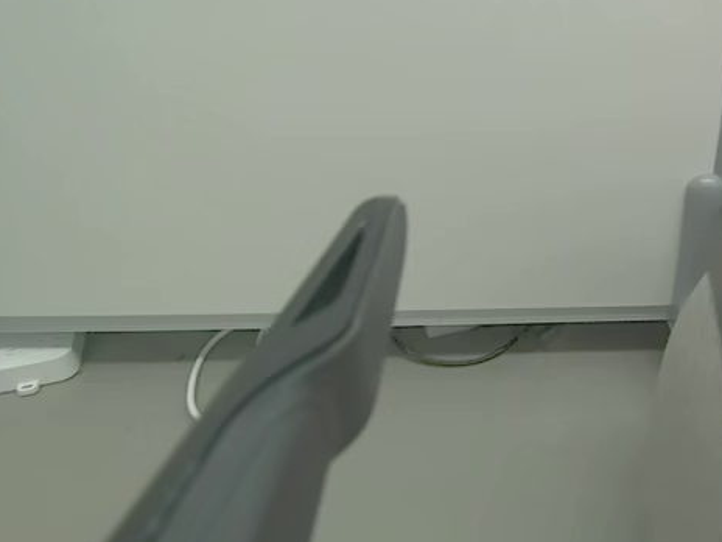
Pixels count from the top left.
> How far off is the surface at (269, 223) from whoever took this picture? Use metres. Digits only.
0.768
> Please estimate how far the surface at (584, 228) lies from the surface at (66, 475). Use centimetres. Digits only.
53.1
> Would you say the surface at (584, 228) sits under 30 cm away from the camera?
no
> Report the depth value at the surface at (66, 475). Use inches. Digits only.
31.7
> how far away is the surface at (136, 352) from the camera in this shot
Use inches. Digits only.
36.9
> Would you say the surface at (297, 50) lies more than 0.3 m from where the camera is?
yes
